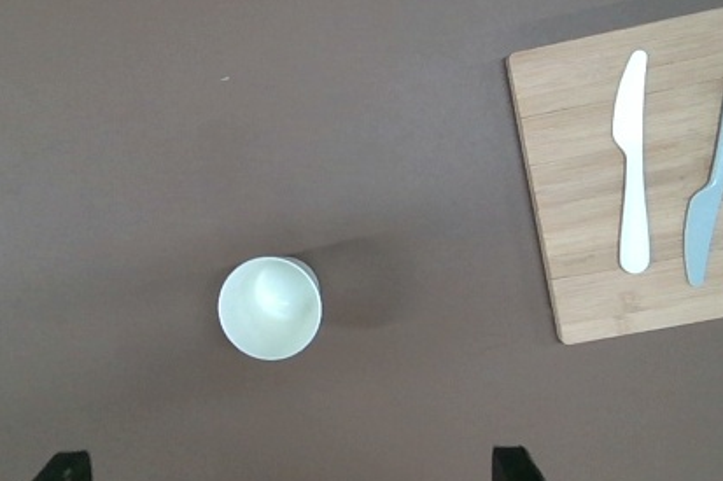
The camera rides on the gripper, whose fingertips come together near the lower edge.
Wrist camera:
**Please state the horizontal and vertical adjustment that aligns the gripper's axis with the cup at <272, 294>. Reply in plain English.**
The in-plane displacement from the gripper axis to the cup at <272, 294> amounts to 1.5 inches left and 2.0 inches down.

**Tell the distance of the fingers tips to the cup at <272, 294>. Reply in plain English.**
The cup at <272, 294> sits 15.4 inches from the gripper's fingertips.

